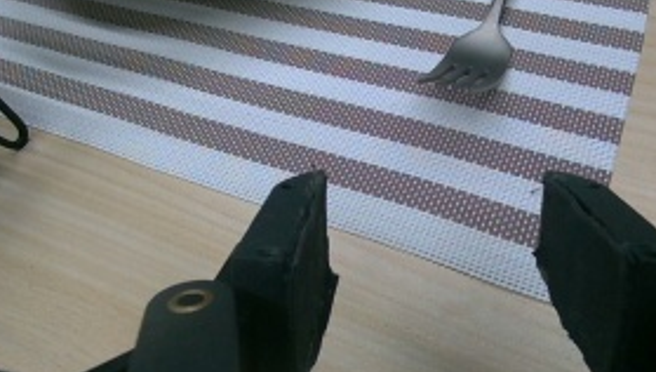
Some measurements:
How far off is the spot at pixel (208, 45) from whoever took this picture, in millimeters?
220 mm
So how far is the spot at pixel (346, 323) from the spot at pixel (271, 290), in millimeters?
77 mm
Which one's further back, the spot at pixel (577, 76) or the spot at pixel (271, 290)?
the spot at pixel (577, 76)
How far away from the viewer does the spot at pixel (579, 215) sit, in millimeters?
79 mm
